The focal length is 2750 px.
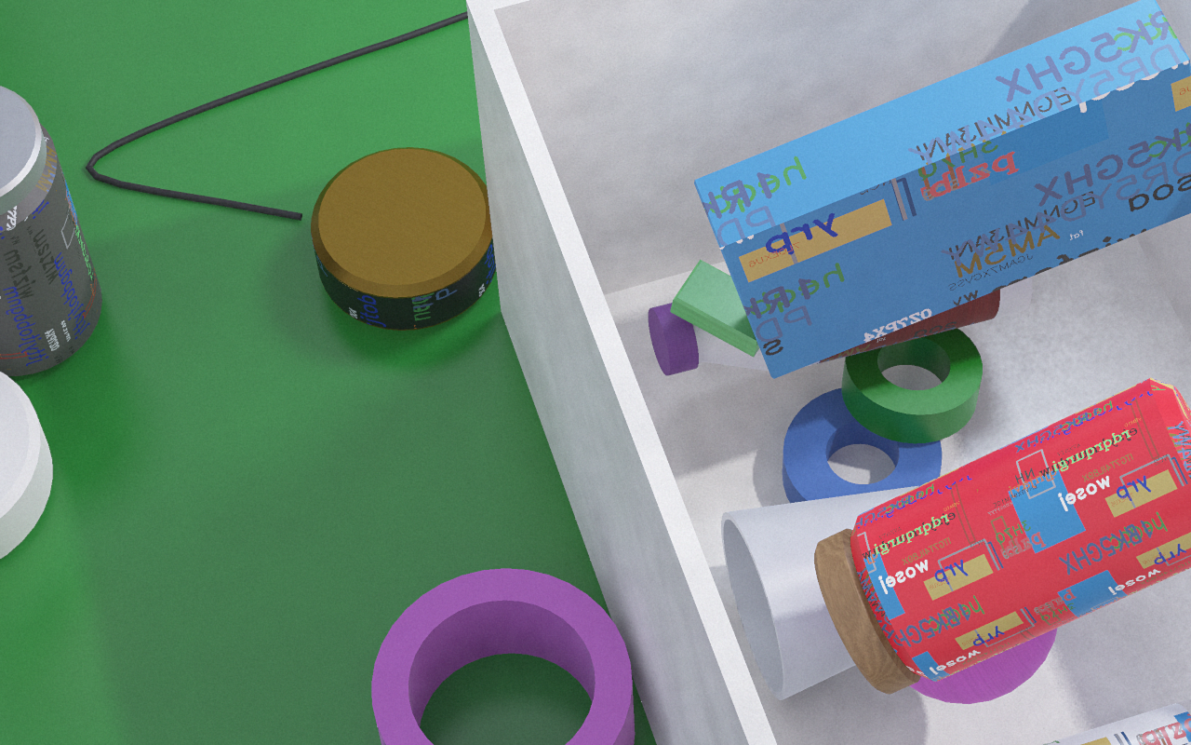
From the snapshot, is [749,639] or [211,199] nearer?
[749,639]

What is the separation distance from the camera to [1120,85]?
1041 mm

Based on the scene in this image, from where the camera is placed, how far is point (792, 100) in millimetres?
1191

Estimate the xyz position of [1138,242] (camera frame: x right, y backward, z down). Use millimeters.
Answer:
(252, -1275, -60)

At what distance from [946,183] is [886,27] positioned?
135mm

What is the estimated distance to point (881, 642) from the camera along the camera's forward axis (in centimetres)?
98.9

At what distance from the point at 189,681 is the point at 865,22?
1.316 ft

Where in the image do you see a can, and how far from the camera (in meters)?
[404, 238], 1.251 meters

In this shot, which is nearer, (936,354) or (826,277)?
(826,277)

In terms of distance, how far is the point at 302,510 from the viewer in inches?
47.86

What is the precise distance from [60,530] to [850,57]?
40.4 cm

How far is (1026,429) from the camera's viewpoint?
4.009ft

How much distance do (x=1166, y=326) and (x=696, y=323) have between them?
0.782 ft

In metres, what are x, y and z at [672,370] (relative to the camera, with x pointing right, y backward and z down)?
(0.033, -1.168, -0.001)

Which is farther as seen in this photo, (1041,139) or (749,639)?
(749,639)

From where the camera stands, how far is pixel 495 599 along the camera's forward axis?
1.134m

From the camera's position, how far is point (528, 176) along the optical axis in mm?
1051

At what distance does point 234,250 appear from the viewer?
129.4 centimetres
